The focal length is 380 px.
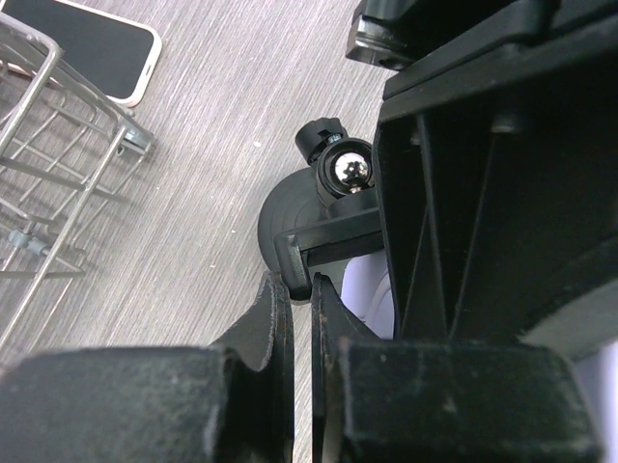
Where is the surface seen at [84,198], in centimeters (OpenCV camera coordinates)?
(-14.1, -2.2, 23.5)

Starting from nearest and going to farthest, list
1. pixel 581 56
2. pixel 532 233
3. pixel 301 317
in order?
pixel 581 56 < pixel 532 233 < pixel 301 317

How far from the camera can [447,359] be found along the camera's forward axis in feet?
0.110

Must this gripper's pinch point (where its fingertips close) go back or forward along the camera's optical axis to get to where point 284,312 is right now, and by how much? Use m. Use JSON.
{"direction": "back", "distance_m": 0.049}

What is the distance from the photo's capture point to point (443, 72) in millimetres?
64

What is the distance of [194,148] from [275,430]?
310 mm

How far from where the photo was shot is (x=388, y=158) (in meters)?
0.090

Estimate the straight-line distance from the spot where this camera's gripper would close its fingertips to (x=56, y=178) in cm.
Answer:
15.8

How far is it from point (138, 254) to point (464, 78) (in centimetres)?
32.3

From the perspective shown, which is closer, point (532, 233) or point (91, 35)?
point (532, 233)

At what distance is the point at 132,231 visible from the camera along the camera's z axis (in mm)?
329

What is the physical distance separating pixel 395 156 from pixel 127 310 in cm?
30.3

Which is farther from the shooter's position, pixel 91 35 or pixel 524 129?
pixel 91 35

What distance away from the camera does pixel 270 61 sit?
1.129ft

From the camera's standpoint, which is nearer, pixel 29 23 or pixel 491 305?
pixel 491 305

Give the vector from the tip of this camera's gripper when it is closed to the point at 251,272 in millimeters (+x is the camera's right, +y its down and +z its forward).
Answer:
(-46, 15, 174)

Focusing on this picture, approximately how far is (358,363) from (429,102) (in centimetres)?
5.0

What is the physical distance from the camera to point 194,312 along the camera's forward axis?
321 millimetres

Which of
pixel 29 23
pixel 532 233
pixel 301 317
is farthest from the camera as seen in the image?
pixel 29 23

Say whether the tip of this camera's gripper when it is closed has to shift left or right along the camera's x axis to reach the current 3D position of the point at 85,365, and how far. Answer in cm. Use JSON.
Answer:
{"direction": "left", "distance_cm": 1.6}

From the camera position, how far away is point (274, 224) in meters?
0.312

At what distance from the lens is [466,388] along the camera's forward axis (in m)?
0.032

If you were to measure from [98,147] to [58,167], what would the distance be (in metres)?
0.040

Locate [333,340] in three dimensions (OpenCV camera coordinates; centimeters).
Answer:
(0.5, 2.3, 8.0)

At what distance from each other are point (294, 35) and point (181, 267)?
0.768 ft

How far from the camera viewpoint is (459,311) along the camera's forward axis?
7.5cm

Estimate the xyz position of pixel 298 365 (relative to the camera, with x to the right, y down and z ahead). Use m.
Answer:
(-0.009, 0.110, 0.315)
